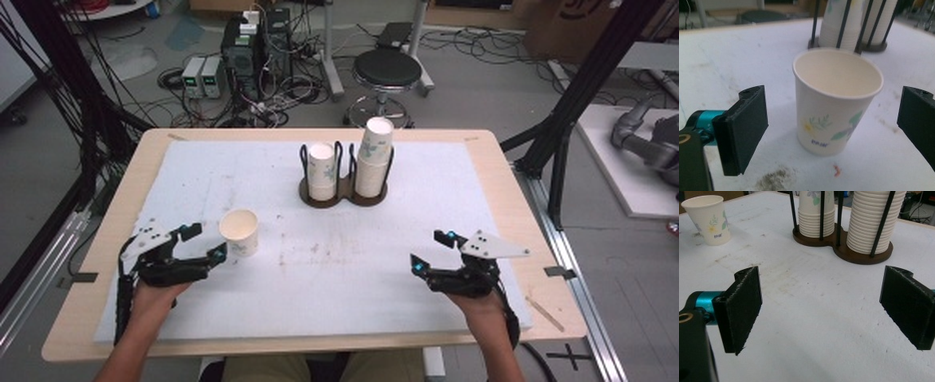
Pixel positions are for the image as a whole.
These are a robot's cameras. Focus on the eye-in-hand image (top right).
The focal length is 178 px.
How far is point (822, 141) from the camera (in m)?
0.153
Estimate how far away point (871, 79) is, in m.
0.151
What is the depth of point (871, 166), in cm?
16.8
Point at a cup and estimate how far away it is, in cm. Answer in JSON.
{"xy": [837, 103], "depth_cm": 11.9}
